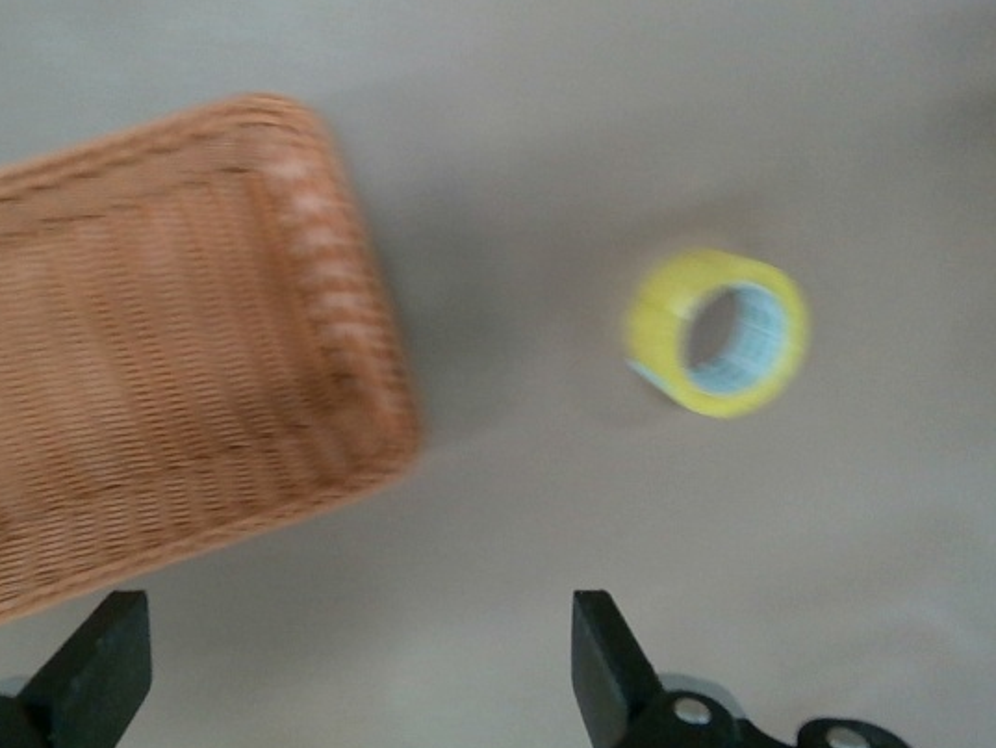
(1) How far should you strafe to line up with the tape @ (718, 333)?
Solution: Right 225mm.
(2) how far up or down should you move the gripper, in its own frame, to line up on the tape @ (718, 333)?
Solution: Up 34mm.
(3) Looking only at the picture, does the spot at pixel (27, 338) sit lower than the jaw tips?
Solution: No.
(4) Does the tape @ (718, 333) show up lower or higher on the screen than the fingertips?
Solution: Higher.
